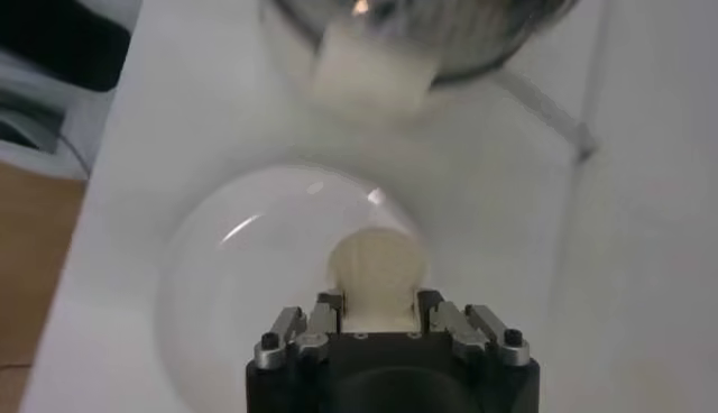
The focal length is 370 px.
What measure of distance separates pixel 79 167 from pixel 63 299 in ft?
2.090

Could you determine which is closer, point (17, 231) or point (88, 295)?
point (88, 295)

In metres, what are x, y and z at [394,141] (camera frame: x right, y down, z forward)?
(0.040, -0.087, 0.450)

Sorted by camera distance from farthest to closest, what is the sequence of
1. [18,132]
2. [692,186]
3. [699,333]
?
[18,132] > [692,186] > [699,333]

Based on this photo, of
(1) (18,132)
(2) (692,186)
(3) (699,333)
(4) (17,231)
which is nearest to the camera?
(3) (699,333)

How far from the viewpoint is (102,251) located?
392 millimetres

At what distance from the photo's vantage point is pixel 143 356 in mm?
394

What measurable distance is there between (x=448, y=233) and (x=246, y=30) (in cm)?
33.8

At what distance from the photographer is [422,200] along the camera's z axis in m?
0.454

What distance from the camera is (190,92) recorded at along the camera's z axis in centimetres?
40.9

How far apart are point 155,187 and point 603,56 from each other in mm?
602

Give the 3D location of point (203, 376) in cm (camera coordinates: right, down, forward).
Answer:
(-17.1, 17.7, 39.8)

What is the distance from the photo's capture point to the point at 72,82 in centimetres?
82.4

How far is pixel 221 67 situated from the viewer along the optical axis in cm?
41.5

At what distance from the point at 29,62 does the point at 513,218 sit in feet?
3.277

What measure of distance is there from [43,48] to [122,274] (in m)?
0.713

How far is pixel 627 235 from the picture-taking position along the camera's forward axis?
0.460m

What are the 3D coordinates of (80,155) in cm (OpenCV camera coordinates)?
(-66.0, -13.6, 85.7)

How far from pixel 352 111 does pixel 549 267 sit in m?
0.327

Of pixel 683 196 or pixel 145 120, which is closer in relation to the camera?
pixel 145 120

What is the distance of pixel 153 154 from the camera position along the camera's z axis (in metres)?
0.402

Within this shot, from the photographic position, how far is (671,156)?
0.522m
